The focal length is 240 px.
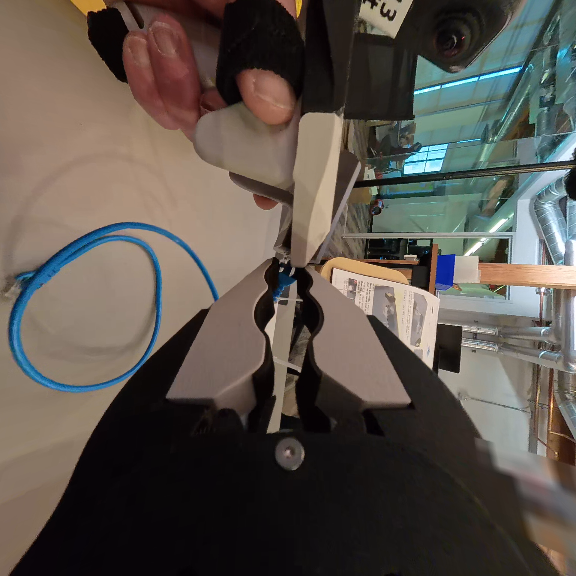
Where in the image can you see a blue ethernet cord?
(93, 311)

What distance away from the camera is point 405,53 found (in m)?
1.108

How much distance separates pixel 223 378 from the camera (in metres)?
0.069

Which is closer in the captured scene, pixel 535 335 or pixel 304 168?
pixel 304 168

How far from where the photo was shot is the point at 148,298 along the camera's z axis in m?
0.315

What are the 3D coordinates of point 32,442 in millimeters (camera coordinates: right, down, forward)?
(-235, 142, 222)

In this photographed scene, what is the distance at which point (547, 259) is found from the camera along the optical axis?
314.9 cm

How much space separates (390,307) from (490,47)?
620.7cm

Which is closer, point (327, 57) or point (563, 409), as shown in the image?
point (327, 57)

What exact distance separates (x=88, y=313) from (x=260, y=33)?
0.953 ft

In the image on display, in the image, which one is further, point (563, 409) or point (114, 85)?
point (563, 409)

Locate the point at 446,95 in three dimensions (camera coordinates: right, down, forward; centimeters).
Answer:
(320.5, -389.6, 488.4)

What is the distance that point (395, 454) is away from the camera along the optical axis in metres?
0.050

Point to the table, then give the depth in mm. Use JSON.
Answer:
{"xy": [78, 156], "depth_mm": 236}

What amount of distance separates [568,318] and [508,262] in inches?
57.98

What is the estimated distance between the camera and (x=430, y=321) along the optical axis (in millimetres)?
636

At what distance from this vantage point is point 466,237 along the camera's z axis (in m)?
3.595

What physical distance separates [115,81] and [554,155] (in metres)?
4.028

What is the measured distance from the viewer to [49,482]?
0.236 metres
